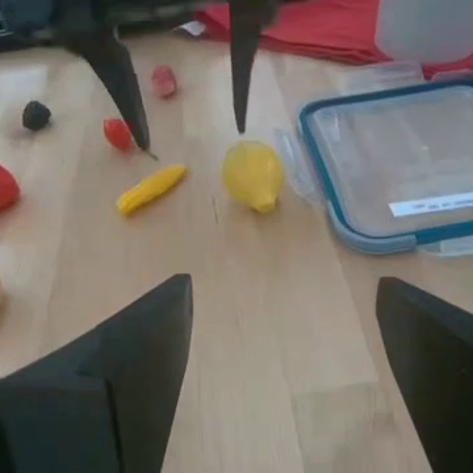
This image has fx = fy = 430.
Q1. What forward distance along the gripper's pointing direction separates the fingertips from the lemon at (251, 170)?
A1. 187 mm

